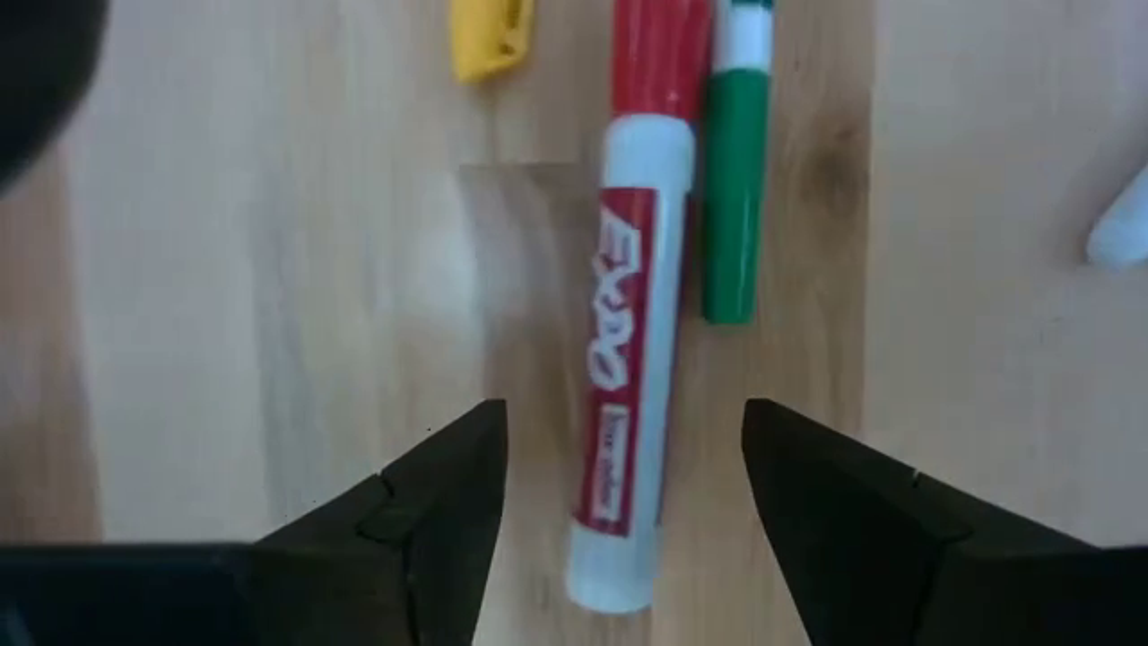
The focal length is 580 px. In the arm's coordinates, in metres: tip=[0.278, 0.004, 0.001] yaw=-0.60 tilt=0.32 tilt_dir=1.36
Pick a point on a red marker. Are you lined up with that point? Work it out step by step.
Red marker: pixel (632, 341)
Spot straight below the gripper: (631, 429)
Offset right in the image ≈ 0.000 m
Offset up in the image ≈ 0.017 m
Image right, in the arm's axes = (cos(yaw), sin(yaw)) = (cos(-0.60), sin(-0.60)) = (0.825, -0.565)
Image up, in the arm's axes = (-sin(yaw), cos(yaw)) = (0.565, 0.825)
Move = offset right × image right + offset up × image up = 0.000 × (0.825, -0.565) + 0.017 × (0.565, 0.825) = (0.010, 0.014) m
Target = tip + move = (0.278, 0.004) + (0.010, 0.014) = (0.288, 0.018) m
Distance to move = √(0.010² + 0.014²) = 0.017 m
Lined up (within 0.02 m)? 0.017 < 0.02, so yes
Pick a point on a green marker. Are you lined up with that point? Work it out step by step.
Green marker: pixel (734, 171)
Spot straight below the gripper: (631, 429)
Offset right in the image ≈ 0.019 m
Offset up in the image ≈ 0.048 m
Image right, in the arm's axes = (cos(yaw), sin(yaw)) = (cos(-0.60), sin(-0.60)) = (0.825, -0.565)
Image up, in the arm's axes = (-sin(yaw), cos(yaw)) = (0.565, 0.825)
Move = offset right × image right + offset up × image up = 0.019 × (0.825, -0.565) + 0.048 × (0.565, 0.825) = (0.043, 0.029) m
Target = tip + move = (0.278, 0.004) + (0.043, 0.029) = (0.321, 0.033) m
Distance to move = √(0.043² + 0.029²) = 0.052 m
Lined up (within 0.02 m)? 0.052 ≥ 0.02, so no
